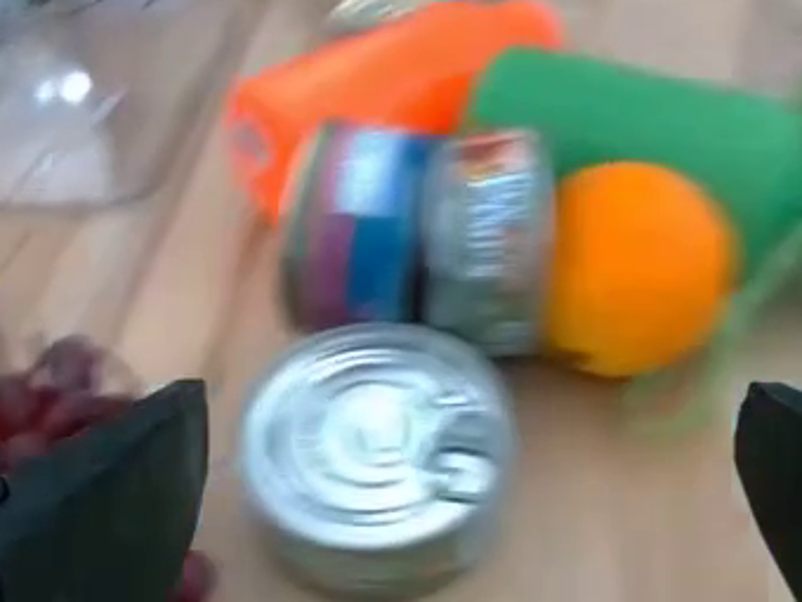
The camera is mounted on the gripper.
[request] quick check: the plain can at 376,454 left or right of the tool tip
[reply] left
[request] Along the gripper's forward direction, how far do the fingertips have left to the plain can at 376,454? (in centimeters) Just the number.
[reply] 9.9
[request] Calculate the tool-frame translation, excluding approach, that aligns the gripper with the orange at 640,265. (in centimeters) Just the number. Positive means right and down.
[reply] [6.8, 2.7]
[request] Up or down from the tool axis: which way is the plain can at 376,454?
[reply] down
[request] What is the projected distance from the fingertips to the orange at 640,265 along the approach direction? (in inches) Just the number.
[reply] 5.5
